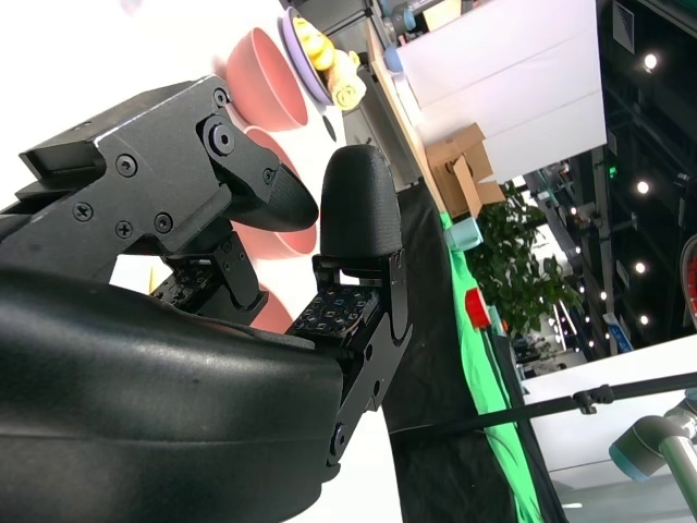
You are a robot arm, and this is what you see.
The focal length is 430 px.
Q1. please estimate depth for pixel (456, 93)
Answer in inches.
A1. It's 85.9 inches away.

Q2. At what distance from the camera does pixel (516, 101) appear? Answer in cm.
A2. It's 222.9 centimeters away.

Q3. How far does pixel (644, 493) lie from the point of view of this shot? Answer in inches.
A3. About 54.9 inches.

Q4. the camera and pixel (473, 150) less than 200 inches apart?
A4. yes

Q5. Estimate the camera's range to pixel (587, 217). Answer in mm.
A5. Depth: 4682 millimeters.

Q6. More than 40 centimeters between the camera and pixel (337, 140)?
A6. yes

